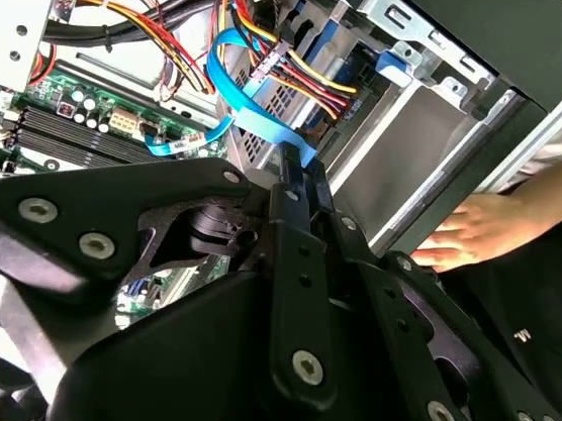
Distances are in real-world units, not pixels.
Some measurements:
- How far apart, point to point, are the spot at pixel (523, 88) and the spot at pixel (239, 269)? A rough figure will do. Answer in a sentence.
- The straight-line distance between the spot at pixel (523, 88) and the spot at pixel (239, 269) is 17cm.
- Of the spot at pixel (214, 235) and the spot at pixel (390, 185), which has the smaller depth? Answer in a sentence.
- In the comparison between the spot at pixel (214, 235) and the spot at pixel (390, 185), the closer to the camera is the spot at pixel (214, 235).
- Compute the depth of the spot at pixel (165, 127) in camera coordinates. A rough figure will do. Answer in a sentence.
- In this image, the depth of the spot at pixel (165, 127) is roughly 32cm.
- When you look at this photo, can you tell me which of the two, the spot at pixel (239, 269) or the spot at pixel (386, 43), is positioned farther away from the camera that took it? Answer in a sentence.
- Between the spot at pixel (386, 43) and the spot at pixel (239, 269), the one that lies farther from the camera is the spot at pixel (386, 43).
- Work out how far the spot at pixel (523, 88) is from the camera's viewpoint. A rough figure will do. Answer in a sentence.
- The range from the camera to the spot at pixel (523, 88) is 19cm.
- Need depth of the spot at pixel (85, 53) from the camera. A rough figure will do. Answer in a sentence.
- The spot at pixel (85, 53) has a depth from the camera of 28cm.
